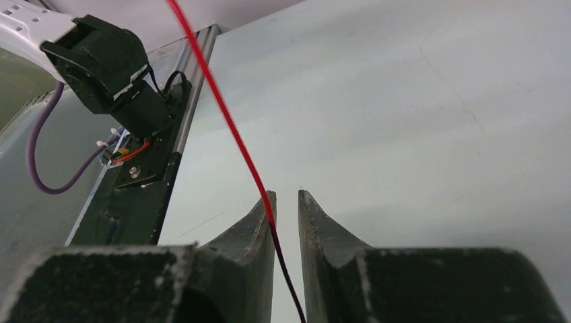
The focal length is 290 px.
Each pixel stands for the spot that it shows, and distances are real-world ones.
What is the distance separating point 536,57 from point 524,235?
18.0cm

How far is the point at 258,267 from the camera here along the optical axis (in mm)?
63

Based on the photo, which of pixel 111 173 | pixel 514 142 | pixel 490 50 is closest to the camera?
pixel 514 142

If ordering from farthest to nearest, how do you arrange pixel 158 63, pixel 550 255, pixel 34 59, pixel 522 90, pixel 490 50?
pixel 158 63, pixel 34 59, pixel 490 50, pixel 522 90, pixel 550 255

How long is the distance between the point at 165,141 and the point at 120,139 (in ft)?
0.40

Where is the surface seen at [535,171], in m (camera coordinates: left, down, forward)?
(-0.173, 0.006, 0.200)

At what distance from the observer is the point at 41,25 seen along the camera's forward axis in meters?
0.31

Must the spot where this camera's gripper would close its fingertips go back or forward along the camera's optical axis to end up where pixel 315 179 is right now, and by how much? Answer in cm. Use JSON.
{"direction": "forward", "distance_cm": 11.6}

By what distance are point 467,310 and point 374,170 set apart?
0.23 meters

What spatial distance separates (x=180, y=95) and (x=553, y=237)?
1.455ft

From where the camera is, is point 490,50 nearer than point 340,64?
Yes

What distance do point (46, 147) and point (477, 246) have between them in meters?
0.67

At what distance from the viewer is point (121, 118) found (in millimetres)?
360

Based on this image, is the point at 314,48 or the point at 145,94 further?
the point at 314,48

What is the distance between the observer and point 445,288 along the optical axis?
31 mm

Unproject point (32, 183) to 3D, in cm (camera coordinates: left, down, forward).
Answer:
(41.2, 3.3, 46.2)

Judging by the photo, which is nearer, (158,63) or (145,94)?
(145,94)

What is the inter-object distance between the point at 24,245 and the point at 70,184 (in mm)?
90

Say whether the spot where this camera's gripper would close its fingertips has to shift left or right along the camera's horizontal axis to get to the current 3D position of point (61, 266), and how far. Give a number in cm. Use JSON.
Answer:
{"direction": "left", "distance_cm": 2.6}

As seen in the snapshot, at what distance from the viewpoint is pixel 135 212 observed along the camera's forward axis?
322 millimetres

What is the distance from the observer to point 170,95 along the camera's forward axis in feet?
1.45

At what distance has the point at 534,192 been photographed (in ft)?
0.63

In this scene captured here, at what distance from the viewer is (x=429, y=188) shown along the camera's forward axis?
221 mm

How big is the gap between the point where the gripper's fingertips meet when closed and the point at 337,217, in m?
0.10

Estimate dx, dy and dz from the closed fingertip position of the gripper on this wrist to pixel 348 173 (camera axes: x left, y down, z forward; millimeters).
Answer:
(-54, -8, 106)

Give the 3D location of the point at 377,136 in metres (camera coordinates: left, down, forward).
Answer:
(-0.083, -0.025, 0.270)

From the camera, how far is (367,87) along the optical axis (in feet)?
1.04
